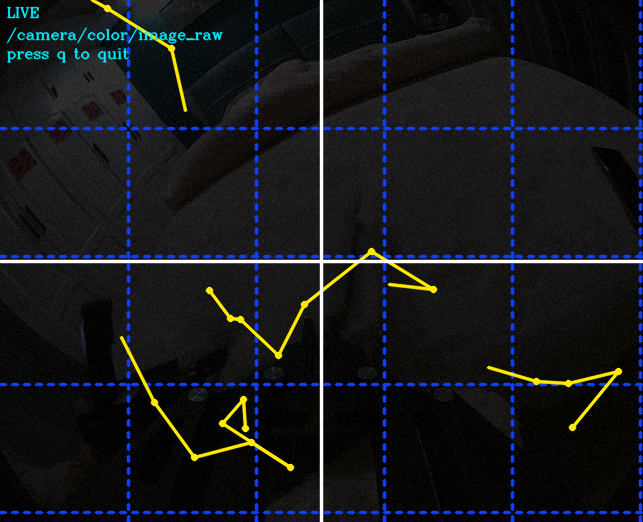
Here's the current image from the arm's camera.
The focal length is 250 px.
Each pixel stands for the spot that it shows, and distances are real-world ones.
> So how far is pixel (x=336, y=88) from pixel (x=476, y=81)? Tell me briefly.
About 479 millimetres, straight-line.
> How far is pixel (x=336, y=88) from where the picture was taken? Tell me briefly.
Estimated at 722 millimetres.
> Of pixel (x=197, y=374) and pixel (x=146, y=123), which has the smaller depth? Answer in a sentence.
It's pixel (x=197, y=374).
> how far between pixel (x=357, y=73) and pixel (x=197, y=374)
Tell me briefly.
Just about 937 millimetres.
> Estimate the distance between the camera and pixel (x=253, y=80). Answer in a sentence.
I'd say 1429 millimetres.
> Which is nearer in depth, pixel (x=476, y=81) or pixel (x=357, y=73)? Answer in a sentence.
Pixel (x=476, y=81) is nearer the lens.
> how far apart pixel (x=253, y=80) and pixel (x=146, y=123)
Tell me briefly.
approx 1084 millimetres
